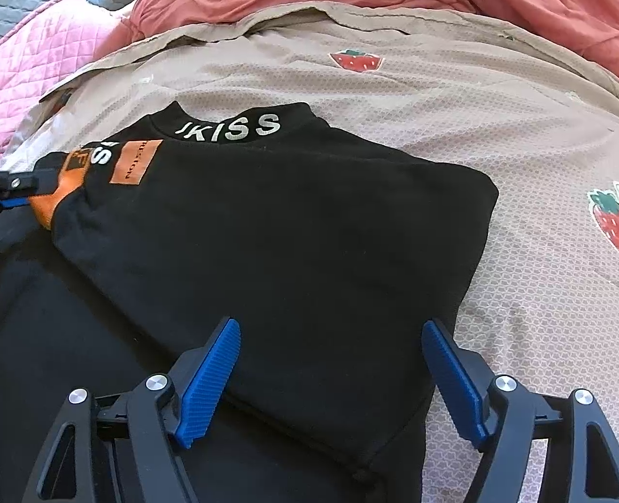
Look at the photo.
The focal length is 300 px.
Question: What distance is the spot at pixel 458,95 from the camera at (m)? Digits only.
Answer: 0.217

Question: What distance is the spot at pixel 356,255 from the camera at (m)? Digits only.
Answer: 0.141

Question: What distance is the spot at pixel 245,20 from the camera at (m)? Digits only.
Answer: 0.359

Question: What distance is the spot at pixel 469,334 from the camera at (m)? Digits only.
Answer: 0.122

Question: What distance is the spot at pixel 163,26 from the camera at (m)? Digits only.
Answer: 0.406

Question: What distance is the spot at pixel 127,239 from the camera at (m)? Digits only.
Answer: 0.165

